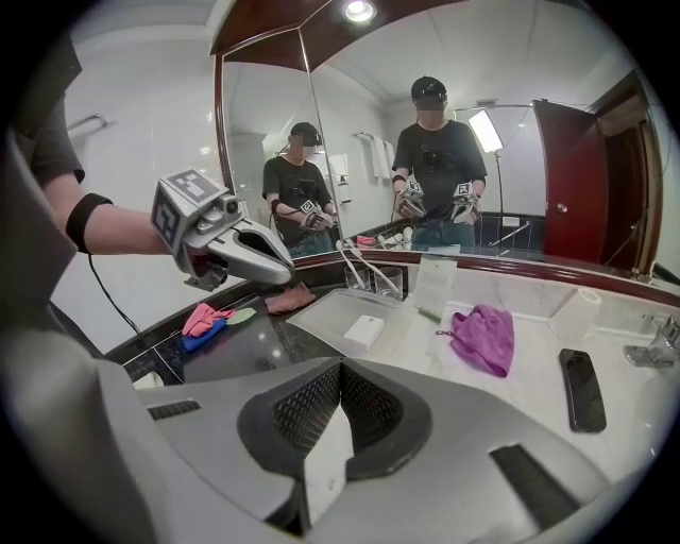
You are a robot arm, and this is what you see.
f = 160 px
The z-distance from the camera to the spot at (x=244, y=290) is 59 centimetres.
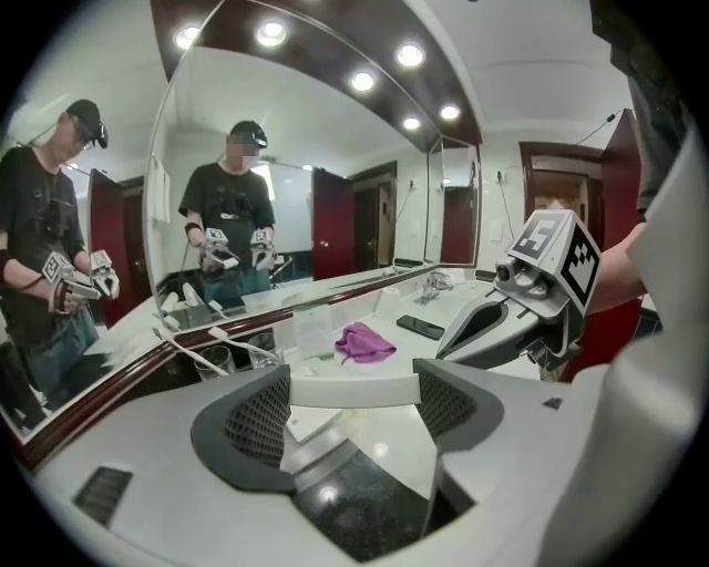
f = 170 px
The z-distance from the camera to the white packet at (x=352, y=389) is 8 centimetres.
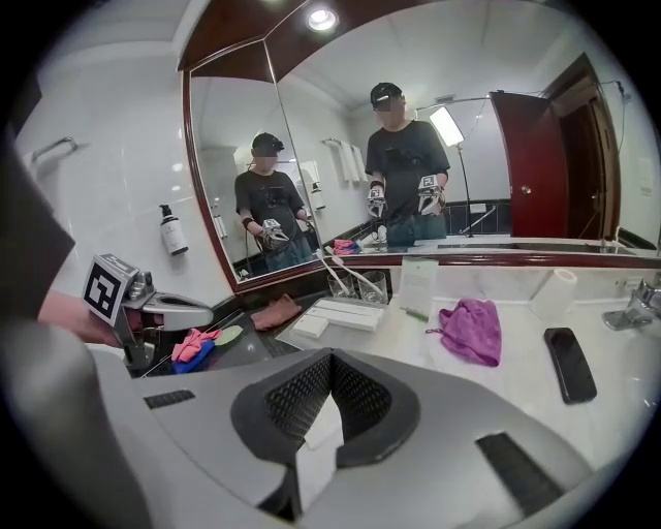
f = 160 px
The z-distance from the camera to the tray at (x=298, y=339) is 34 centimetres.
